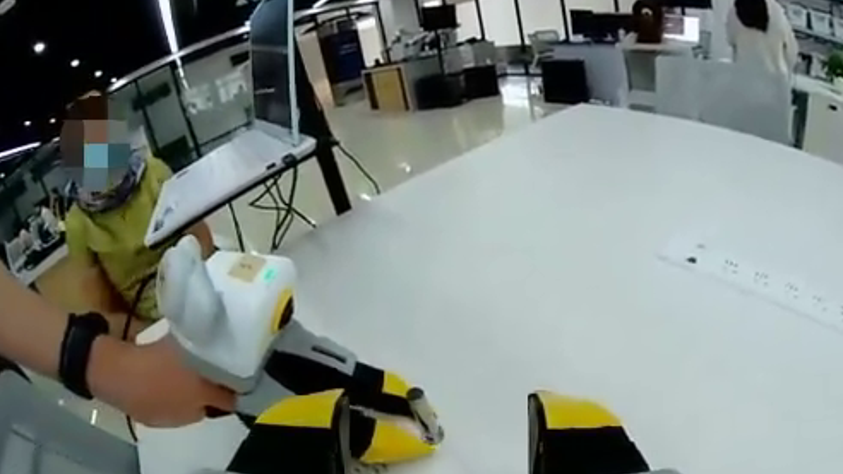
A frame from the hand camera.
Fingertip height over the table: 0.123 metres.
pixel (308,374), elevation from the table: 0.066 metres.
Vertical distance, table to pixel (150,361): 0.122 metres.
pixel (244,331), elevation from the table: 0.136 metres.
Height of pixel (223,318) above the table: 0.146 metres.
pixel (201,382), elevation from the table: 0.106 metres.
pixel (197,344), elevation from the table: 0.138 metres.
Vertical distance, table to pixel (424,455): 0.000 metres.
